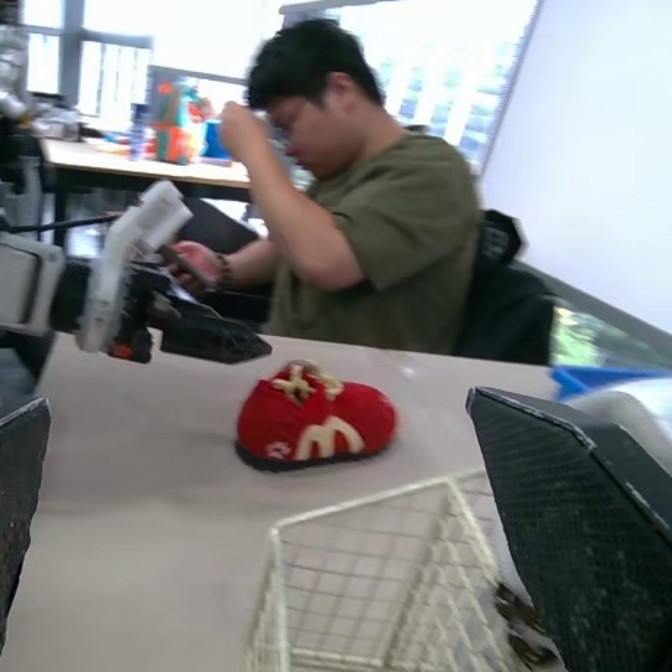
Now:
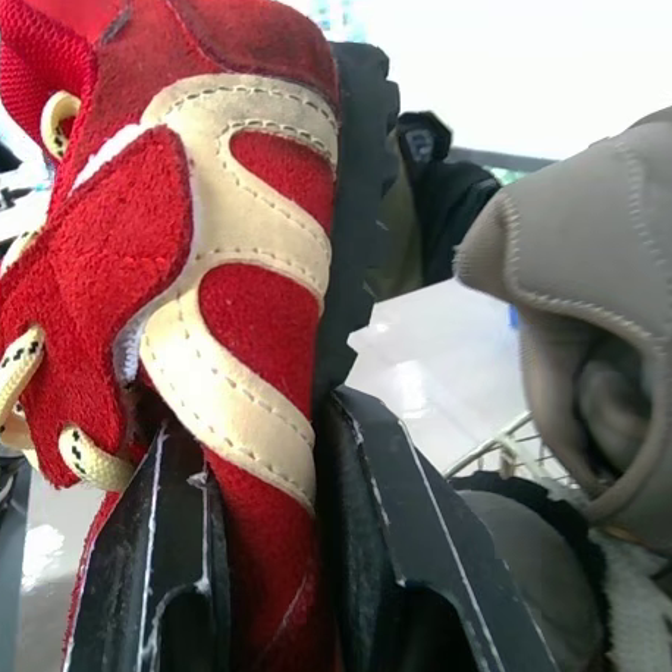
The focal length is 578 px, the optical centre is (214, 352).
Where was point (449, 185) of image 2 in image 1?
[508, 288]
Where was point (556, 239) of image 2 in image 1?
out of view
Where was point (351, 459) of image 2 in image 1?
on the gripper
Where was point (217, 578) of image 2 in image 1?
on the gripper
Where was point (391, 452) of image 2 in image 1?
on the gripper
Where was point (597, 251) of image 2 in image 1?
out of view
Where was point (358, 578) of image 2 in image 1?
on the gripper
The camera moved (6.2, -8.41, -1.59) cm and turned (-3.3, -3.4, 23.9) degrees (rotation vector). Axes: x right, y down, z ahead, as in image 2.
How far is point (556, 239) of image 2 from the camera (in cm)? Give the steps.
In image 1: out of view, so can't triangulate
Depth ~ 13.8 cm
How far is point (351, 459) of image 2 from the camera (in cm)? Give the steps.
In image 1: it moves with the camera, so can't triangulate
Depth ~ 6.8 cm
